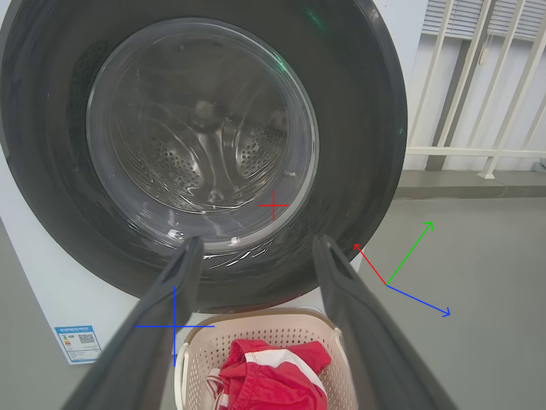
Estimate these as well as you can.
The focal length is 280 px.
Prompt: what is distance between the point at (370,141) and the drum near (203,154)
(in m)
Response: approx 0.257 m

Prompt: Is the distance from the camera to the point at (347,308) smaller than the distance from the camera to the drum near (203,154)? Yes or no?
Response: yes

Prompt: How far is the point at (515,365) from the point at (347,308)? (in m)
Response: Roughly 0.909 m.

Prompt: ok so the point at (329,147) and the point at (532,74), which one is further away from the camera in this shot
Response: The point at (532,74) is farther.

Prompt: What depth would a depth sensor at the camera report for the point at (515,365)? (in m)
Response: About 0.663 m.

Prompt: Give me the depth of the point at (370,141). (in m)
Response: Somewhere near 0.368 m.

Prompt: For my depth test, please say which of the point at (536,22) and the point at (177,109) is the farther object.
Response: I'd go with the point at (536,22).

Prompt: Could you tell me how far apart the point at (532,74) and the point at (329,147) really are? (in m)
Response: ~1.812 m

